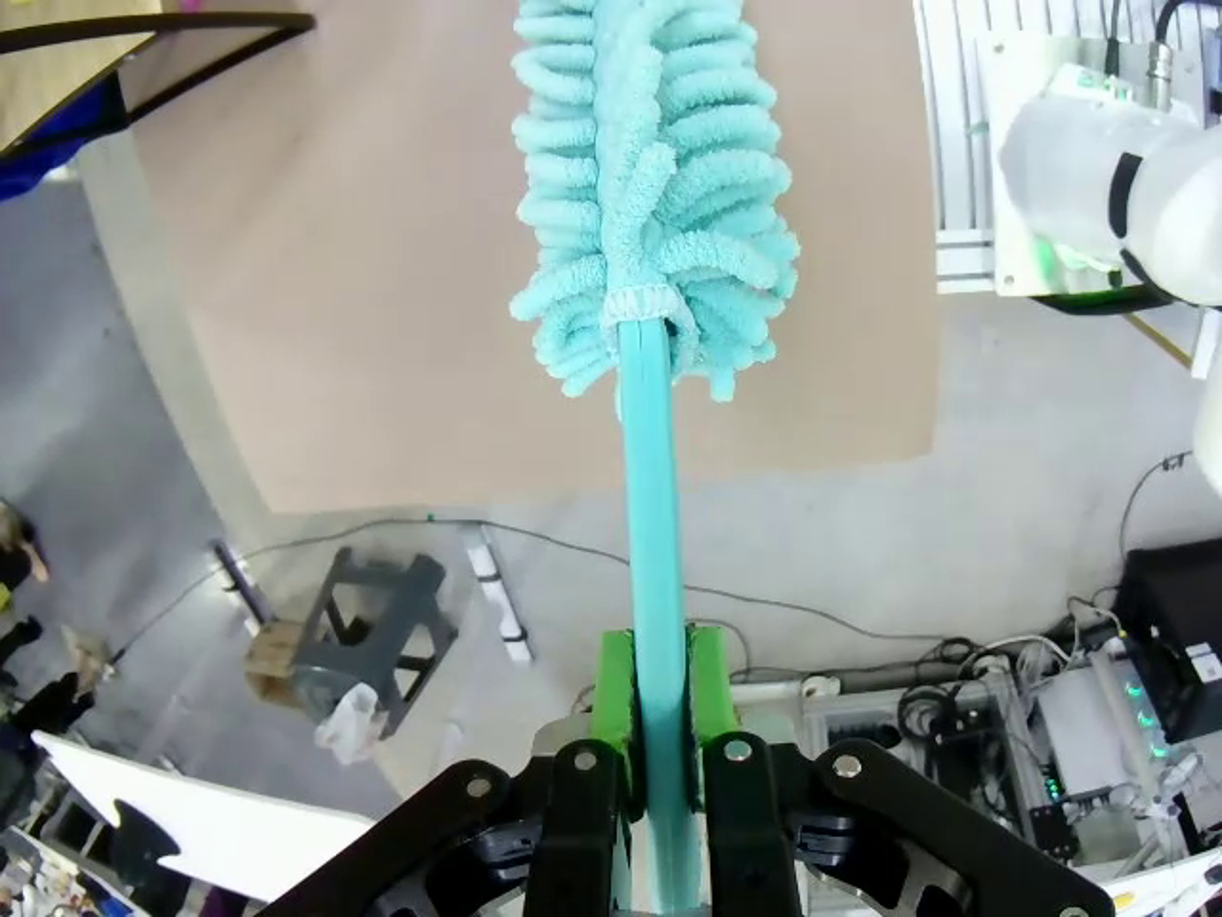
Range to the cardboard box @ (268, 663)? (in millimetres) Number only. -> 1950
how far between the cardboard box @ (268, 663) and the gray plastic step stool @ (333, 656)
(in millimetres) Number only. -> 564
